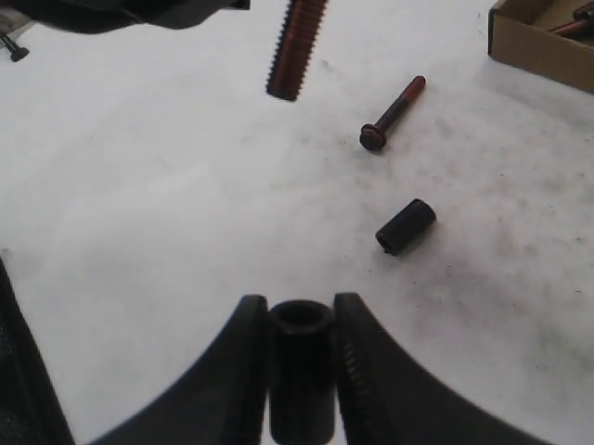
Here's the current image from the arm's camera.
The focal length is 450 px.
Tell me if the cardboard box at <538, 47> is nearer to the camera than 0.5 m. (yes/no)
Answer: yes
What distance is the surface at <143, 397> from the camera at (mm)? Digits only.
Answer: 270
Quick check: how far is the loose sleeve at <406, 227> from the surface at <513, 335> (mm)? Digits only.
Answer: 79
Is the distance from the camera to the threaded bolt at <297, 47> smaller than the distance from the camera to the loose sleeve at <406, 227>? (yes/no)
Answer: yes
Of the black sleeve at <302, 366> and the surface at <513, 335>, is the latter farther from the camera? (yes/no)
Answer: yes
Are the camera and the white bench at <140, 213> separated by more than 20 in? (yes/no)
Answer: no
